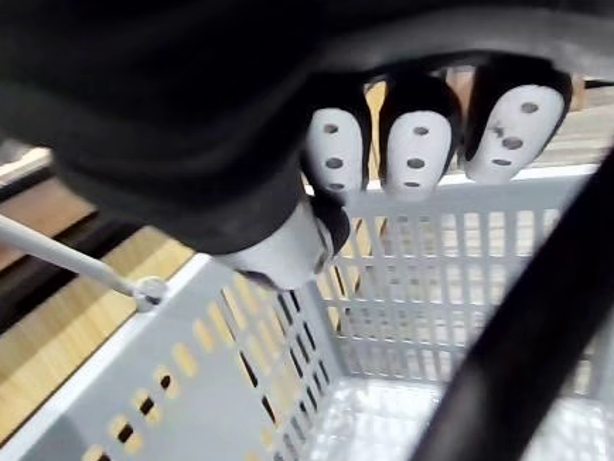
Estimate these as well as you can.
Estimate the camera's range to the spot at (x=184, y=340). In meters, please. That's 0.257 m.
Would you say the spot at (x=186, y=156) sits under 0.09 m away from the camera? yes
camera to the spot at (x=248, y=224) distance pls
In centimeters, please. Approximately 8.1 cm.
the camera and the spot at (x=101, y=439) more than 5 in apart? yes
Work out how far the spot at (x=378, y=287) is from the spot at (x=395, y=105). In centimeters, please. roughly 28.2 cm
